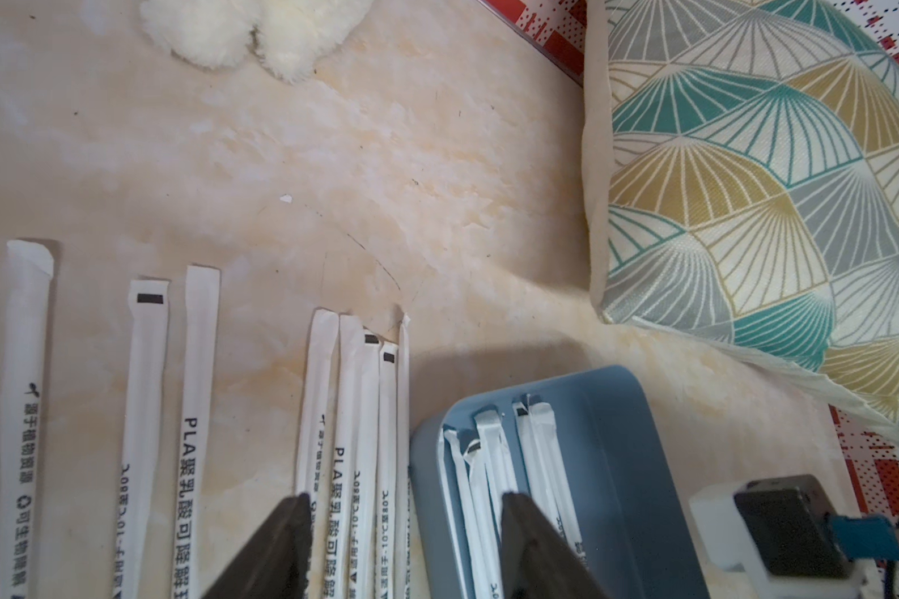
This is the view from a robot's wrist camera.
How far to go forward till I'm level with the storage box at pixel <619, 463>? Report lengths in cm.

13.9

Which direction, left or right, aligns the end effector with the storage box at pixel <619, 463>?

right

